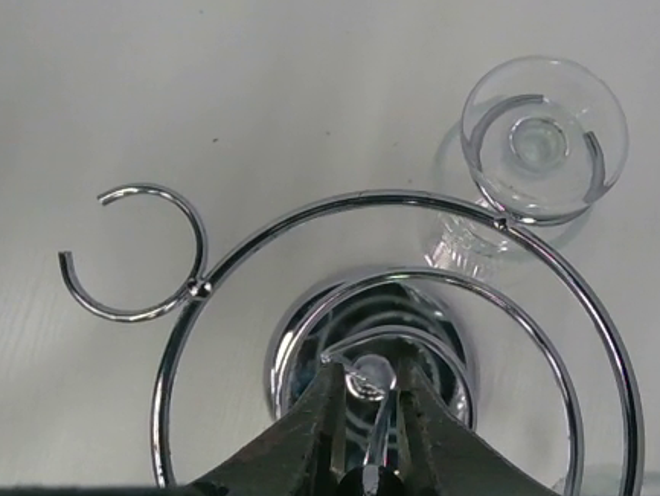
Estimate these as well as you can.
Taking the point at <400, 493> as the reference, the point at <226, 351> is farther away by 31.5 cm.
The camera is separated from the point at <16, 133> by 46.8 cm.
The depth of the point at <189, 479> is 41.1 cm.
The distance from the point at <226, 351> to the point at <189, 479> is 9.1 cm.
Seen from the camera, the point at <40, 107> lies at a depth of 47.0 cm.
Relative to the camera, the point at <456, 353> sits at a depth of 39.5 cm.
